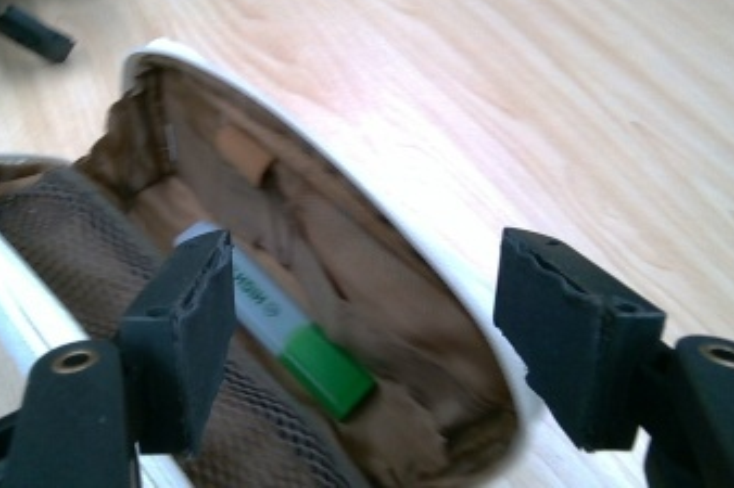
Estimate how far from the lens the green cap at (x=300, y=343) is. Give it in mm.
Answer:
216mm
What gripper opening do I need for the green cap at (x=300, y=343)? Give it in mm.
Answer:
23mm
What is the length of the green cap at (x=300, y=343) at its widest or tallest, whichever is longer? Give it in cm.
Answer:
4.2cm
